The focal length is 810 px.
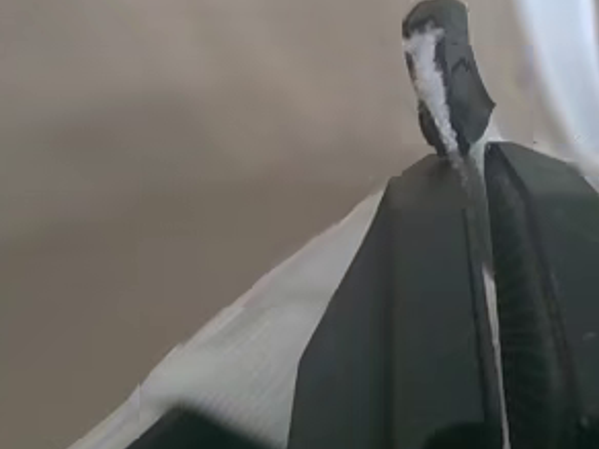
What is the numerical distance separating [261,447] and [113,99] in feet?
0.284

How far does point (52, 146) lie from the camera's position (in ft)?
0.447

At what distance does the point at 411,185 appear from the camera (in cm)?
8.4

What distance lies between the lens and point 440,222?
7.5 cm

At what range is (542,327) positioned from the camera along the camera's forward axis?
0.063m

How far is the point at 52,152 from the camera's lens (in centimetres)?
13.6

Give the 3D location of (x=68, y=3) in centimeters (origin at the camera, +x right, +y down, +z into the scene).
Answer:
(-4.3, -4.1, 15.3)

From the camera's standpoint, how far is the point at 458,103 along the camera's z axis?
9.3 cm

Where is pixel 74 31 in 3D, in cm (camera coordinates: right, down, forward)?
(-4.1, -3.5, 15.1)

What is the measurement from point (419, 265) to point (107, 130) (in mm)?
88

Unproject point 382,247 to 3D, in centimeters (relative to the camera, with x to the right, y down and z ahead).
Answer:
(0.8, 0.2, 7.6)

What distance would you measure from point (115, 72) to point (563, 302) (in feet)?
0.359

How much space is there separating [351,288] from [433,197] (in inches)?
0.52

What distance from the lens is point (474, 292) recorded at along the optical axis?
0.219ft

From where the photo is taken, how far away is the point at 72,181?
13.5cm

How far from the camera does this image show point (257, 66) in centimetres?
17.7
